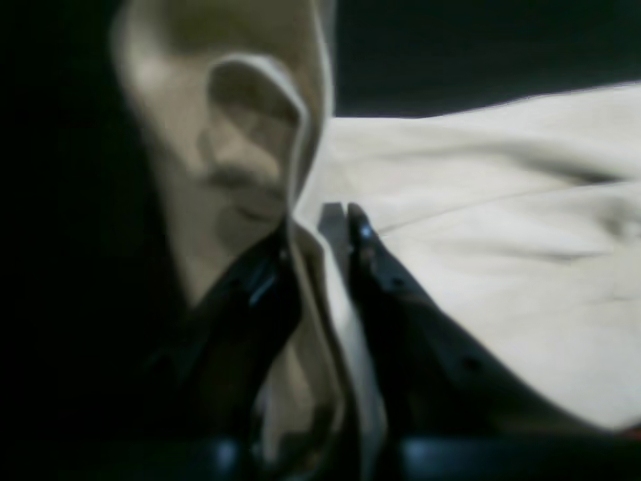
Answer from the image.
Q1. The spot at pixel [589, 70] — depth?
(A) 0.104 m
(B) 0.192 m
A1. B

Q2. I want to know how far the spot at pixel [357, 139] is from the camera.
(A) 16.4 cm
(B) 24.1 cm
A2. A

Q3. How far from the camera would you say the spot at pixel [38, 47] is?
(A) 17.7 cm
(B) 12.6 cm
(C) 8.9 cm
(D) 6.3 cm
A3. A

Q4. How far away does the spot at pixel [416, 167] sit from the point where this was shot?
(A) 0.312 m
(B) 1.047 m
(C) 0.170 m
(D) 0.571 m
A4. C

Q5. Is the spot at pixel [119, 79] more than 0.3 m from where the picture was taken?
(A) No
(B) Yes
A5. A

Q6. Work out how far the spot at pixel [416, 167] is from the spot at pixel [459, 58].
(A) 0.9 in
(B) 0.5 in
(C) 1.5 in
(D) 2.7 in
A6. D

